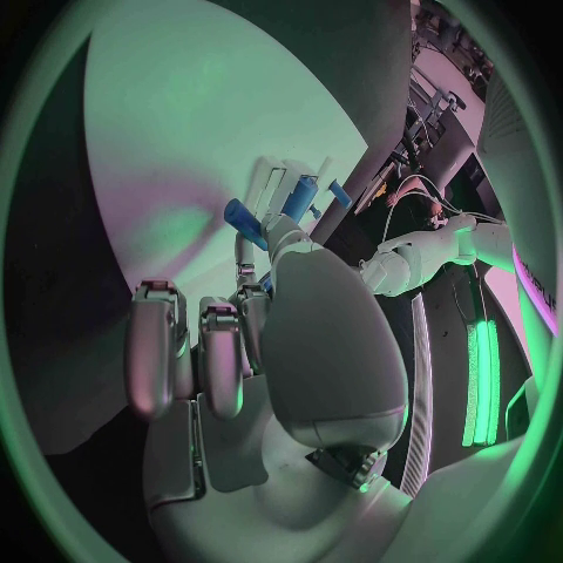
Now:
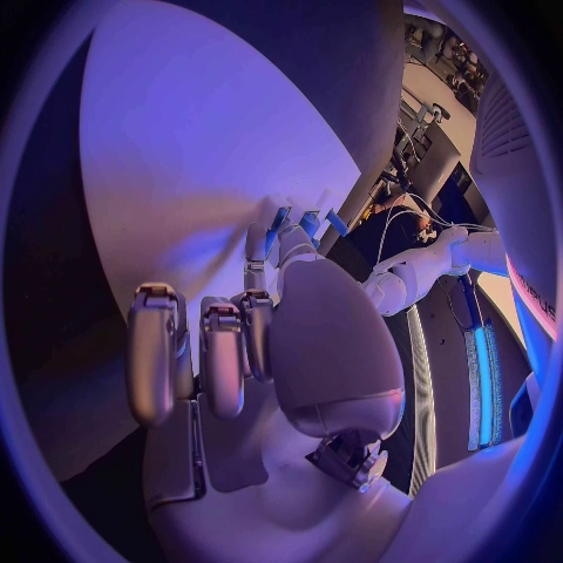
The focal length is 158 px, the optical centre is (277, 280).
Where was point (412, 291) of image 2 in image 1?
[416, 274]
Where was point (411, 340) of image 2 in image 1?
[414, 329]
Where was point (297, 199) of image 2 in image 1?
[293, 163]
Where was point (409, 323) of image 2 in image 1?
[414, 312]
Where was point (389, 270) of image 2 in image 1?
[394, 250]
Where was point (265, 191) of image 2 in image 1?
[260, 153]
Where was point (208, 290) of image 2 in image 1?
[203, 250]
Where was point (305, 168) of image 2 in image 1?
[302, 131]
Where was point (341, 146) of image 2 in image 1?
[343, 113]
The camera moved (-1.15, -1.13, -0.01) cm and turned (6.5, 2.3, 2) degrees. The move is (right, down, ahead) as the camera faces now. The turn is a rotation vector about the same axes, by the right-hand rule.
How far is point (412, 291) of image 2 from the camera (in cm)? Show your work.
Same point in image 1: (416, 274)
Lens distortion: too large to triangulate
Depth by eye ≈ 30.7 cm
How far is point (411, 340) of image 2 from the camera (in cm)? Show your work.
Same point in image 1: (414, 329)
Lens distortion: too large to triangulate
Depth by eye ≈ 220.7 cm
